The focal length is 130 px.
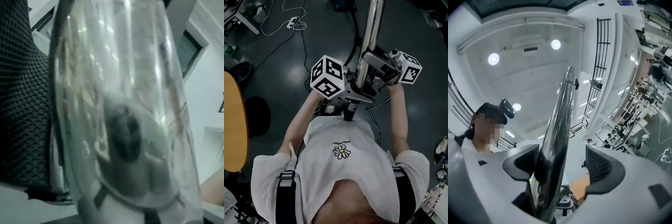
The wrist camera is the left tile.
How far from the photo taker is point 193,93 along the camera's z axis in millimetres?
2929

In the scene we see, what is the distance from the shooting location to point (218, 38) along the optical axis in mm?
2899

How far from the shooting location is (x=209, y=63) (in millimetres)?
2991

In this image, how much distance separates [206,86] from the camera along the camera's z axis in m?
2.975

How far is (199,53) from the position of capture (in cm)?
319.2

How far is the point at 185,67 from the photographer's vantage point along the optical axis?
3.350 metres

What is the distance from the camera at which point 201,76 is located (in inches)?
116.47

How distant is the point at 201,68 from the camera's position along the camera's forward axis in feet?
9.716

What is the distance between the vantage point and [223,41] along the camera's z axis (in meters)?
2.824
